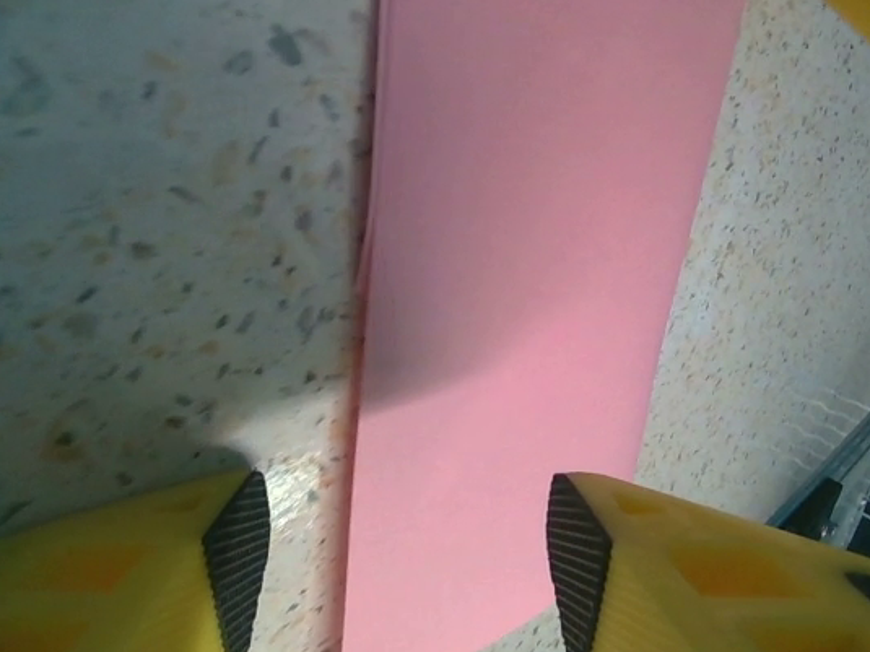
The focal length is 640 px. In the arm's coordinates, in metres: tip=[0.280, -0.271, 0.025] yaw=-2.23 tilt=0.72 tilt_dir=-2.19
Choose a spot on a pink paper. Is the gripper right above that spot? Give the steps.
Pink paper: pixel (558, 13)
Where the gripper would land: (347, 449)
Gap right in the picture: about 0.042 m
Gap up in the picture: about 0.064 m
Picture right, in the arm's axes = (cos(yaw), sin(yaw)) = (cos(-2.23), sin(-2.23)) = (-0.612, -0.790)
Picture up, in the arm's axes = (-sin(yaw), cos(yaw)) = (0.790, -0.612)
Move = gap right * picture right + gap up * picture up = 0.042 * (-0.612, -0.790) + 0.064 * (0.790, -0.612) = (0.025, -0.072) m
Target = tip + move = (0.280, -0.271) + (0.025, -0.072) = (0.305, -0.343) m
Distance to move = sqrt(0.025^2 + (-0.072)^2) = 0.076 m
Lined up (within 0.02 m)? 0.076 >= 0.02, so no
